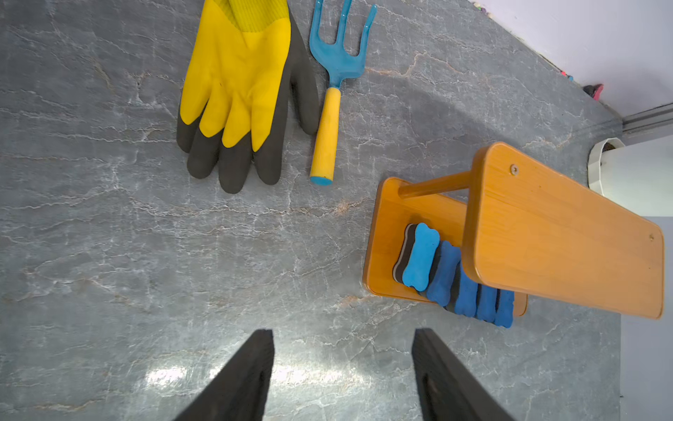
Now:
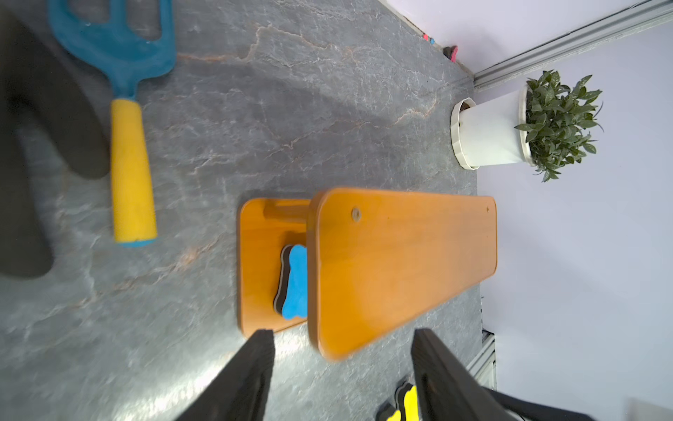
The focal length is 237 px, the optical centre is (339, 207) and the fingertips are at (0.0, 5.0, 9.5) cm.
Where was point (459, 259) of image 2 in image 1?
[610, 271]
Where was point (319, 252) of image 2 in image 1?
[484, 185]
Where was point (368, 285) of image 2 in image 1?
[516, 236]
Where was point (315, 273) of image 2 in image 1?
[478, 200]
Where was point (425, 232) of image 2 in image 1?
[573, 220]
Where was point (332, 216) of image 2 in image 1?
[496, 162]
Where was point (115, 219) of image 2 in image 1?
[314, 161]
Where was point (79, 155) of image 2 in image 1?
[307, 115]
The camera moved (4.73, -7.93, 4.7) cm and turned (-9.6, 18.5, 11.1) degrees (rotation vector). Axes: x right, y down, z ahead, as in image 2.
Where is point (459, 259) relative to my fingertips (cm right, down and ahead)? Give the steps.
Same point in image 1: (610, 271)
Lens distortion: small
Corrected for the turn = (610, 271) rotated by (9.6, -18.5, -11.1) degrees = (478, 186)
Shift in y = 186 - 259 = -73 px
Pixels from centre = 186 - 207 = -21 px
Depth = (focal length * move down - pixels from centre * move ahead) / shift = (237 * (-7.93) - (-21) * 4.7) / (-73) = (-1879.41 - (-98.7)) / (-73) = -1780.71 / (-73) = 24.4 cm
Right of the camera ~ 12.4 cm
Down from the camera ~ 5.0 cm
From the fingertips = (right, down, depth) - fingertips = (12.4, 5.0, 24.4) - (0.0, 5.0, 9.5) = (12.4, 0.0, 14.9) cm
If I closed now, would that point be between the fingertips? no
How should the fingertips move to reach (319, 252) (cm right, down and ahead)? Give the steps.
Same point in image 1: (484, 185)
Lens distortion: small
Corrected for the turn = (484, 185) rotated by (9.6, -18.5, -11.1) degrees = (387, 131)
Shift in y = 131 - 252 = -121 px
Pixels from centre = 131 - 207 = -76 px
Depth = (focal length * move down - pixels from centre * move ahead) / shift = (237 * (-7.93) - (-76) * 4.7) / (-121) = (-1879.41 - (-357.2)) / (-121) = -1522.21 / (-121) = 12.6 cm
Right of the camera ~ -1.1 cm
Down from the camera ~ 2.2 cm
From the fingertips = (right, down, depth) - fingertips = (-1.1, 2.2, 12.6) - (0.0, 5.0, 9.5) = (-1.1, -2.8, 3.1) cm
If I closed now, would that point be between the fingertips? no
